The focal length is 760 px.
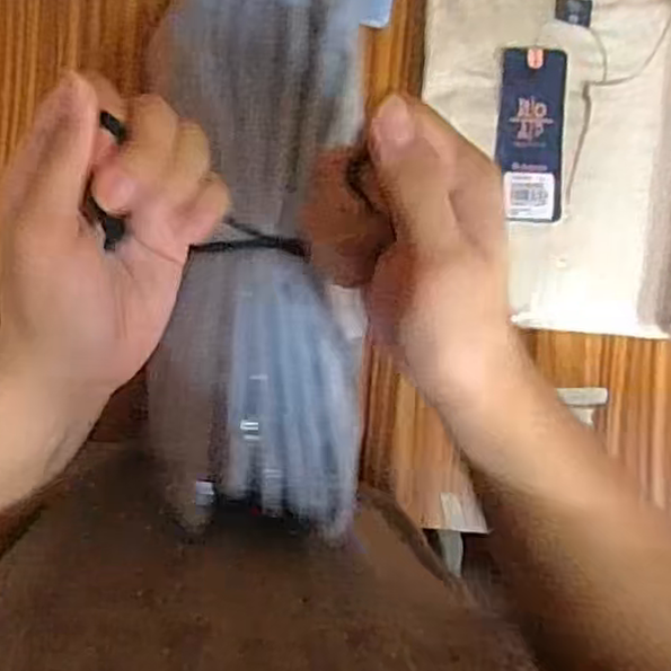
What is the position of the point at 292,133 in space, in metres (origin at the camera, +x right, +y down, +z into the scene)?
(-0.022, -0.092, 0.348)

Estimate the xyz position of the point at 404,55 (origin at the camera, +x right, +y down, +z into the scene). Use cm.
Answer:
(4.4, -20.3, 56.8)

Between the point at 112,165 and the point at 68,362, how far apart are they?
0.264ft

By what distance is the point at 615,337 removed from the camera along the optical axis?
614 millimetres

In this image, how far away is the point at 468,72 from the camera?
1.832ft

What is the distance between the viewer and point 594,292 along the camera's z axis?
1.932 ft

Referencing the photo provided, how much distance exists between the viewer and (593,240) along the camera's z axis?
0.581m

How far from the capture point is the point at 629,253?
596mm

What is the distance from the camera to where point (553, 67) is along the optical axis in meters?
0.569

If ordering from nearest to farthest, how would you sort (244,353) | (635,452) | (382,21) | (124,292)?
(124,292) < (244,353) < (382,21) < (635,452)

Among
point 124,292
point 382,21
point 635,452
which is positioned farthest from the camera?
point 635,452

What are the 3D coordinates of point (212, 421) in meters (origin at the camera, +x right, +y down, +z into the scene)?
(-0.059, 0.039, 0.348)

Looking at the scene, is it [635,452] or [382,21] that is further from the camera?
[635,452]

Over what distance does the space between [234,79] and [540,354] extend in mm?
345

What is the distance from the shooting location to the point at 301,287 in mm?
356

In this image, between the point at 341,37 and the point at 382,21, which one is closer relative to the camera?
the point at 341,37

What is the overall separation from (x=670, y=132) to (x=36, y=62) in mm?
453

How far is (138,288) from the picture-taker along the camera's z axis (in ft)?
1.035

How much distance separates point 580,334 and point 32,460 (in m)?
0.425

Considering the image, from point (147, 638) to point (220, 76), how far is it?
0.791 feet

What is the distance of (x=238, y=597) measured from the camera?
0.314 m

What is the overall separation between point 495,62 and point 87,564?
43.5 centimetres
